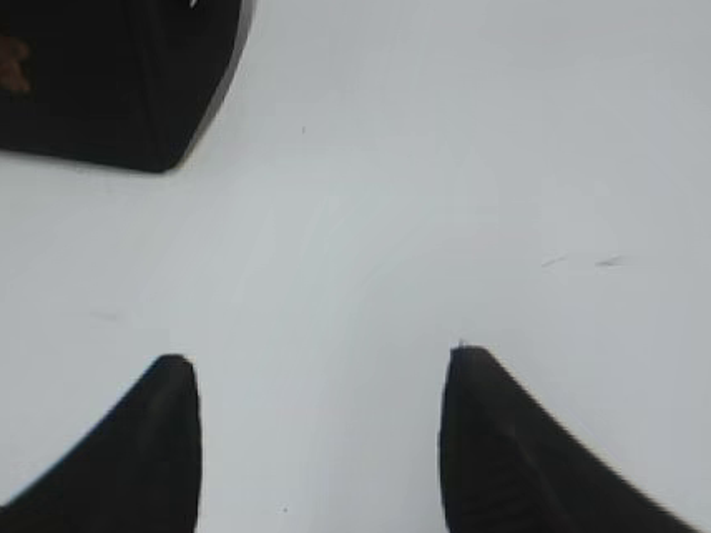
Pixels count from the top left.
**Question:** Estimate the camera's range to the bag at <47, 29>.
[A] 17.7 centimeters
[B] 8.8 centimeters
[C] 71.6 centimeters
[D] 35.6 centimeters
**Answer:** D

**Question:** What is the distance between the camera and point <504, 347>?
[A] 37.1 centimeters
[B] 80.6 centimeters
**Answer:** A

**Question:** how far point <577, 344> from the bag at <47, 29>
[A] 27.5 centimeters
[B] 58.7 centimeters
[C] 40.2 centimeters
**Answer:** A

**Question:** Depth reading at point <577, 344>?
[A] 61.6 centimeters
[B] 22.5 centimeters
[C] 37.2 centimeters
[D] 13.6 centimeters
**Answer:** C

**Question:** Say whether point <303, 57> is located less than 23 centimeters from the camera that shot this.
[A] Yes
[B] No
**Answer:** B

